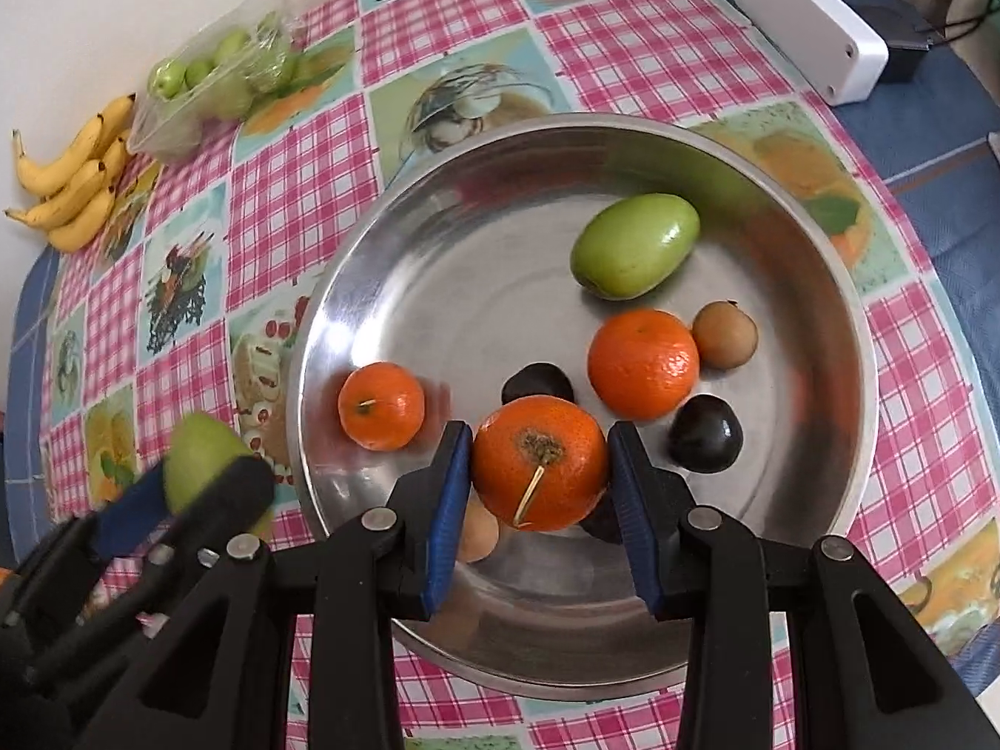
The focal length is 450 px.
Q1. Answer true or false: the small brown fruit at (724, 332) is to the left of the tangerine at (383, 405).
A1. False.

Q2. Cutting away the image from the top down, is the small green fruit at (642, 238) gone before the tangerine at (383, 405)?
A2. Yes.

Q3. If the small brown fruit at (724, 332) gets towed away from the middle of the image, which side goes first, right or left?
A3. Right.

